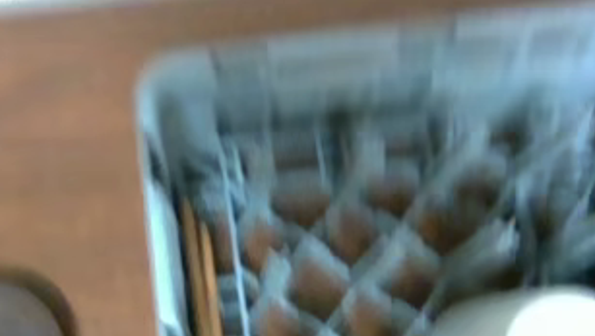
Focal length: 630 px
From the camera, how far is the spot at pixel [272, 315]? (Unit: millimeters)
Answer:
373 mm.
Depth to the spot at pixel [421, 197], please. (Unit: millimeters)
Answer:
406 mm.
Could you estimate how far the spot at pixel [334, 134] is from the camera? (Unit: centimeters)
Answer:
41.1 cm.
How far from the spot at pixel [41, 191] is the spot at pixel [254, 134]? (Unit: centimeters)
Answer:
14.3 cm.
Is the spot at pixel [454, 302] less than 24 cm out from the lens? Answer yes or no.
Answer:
No.
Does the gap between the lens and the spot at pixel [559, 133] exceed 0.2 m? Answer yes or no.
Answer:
Yes.
